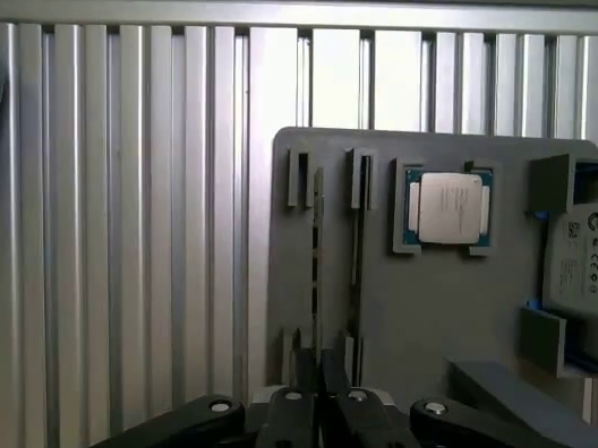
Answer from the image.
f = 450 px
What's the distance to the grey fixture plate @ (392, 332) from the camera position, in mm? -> Maybe 281 mm.
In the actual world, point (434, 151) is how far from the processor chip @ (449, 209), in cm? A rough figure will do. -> Looks like 4 cm.
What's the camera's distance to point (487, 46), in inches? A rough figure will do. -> Estimated at 12 in.
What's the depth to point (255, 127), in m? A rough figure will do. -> Estimated at 0.28 m.
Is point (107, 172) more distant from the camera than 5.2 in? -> yes
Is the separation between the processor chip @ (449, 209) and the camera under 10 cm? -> no
